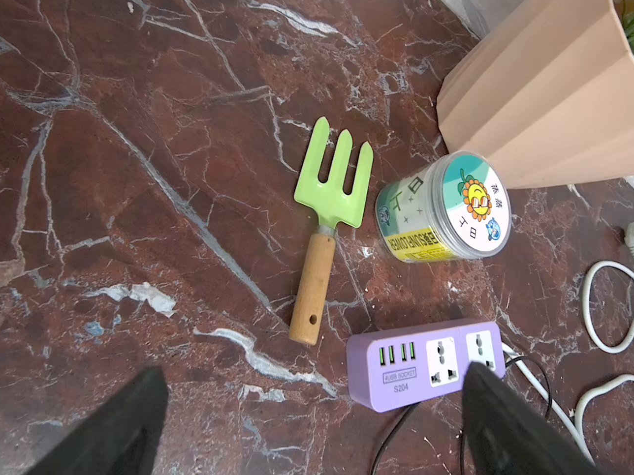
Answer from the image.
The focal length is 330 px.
Input: Which sideways direction, left or right, would bring the gripper nearer to the purple power strip as the camera sees it?
Output: Right
Input: Quick one, camera's view: which side of the purple power strip is closer to the gripper, right or left?
Output: Left
